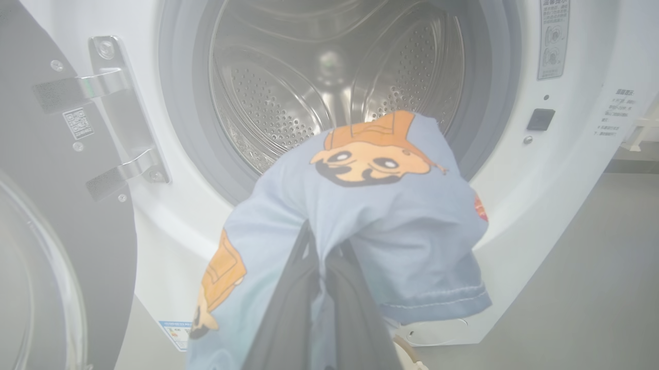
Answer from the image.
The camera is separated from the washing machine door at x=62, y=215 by 6.9 in.
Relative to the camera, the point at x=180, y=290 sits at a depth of 13.8 in.
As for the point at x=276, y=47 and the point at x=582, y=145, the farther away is the point at x=276, y=47.
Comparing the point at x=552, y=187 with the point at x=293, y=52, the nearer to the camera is the point at x=552, y=187.
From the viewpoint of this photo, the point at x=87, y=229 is 7.7 in away.
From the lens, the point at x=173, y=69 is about 8.5 in away.
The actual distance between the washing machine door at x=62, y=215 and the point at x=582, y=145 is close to 18.2 in.
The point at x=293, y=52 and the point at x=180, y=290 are 18.0 in apart.
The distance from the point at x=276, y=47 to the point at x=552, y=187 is 19.4 in.
